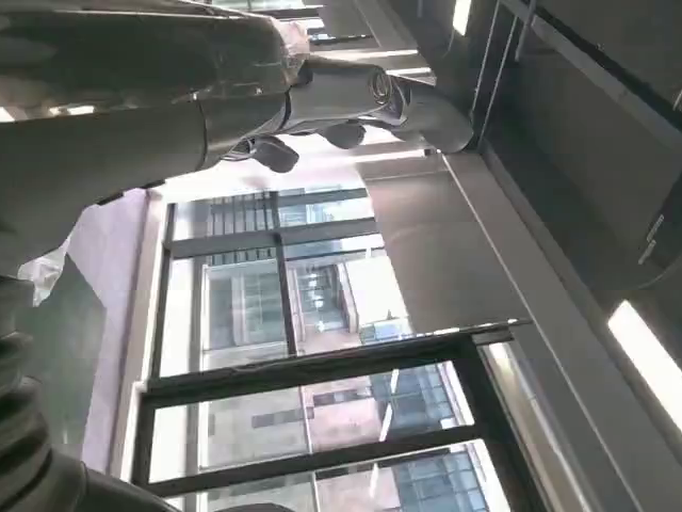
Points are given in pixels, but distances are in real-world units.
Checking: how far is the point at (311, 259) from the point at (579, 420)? My estimate is 216.4 cm.
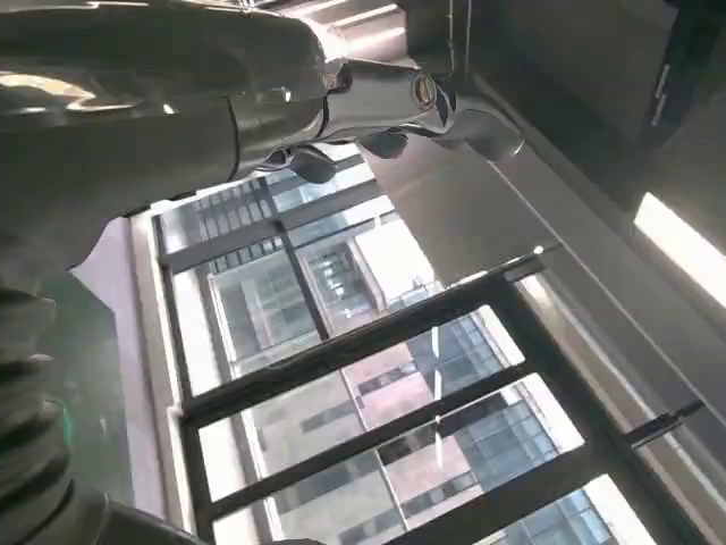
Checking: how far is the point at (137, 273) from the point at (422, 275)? My estimate is 191.1 cm.
